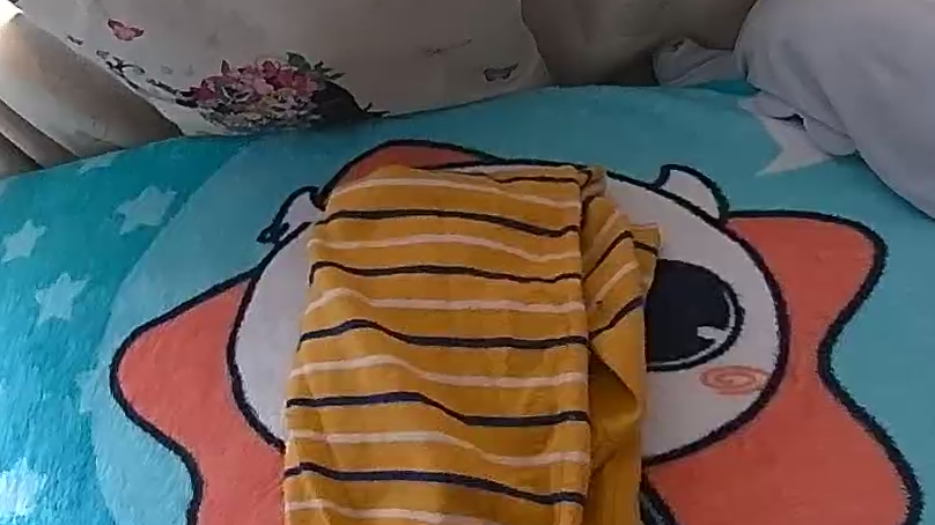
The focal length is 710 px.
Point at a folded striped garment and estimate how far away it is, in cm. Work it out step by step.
Location: (449, 406)
Edges: (286, 399), (641, 431)
Apparent size = sqrt((641 - 286)^2 + (431 - 399)^2) = 356 px
Physical size ≈ 19.3 cm
Depth = focal length * physical size / apparent size = 710 * 19.3 / 356 = 38.5 cm
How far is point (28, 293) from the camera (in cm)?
49.4
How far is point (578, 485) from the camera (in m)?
0.339
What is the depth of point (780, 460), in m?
0.385
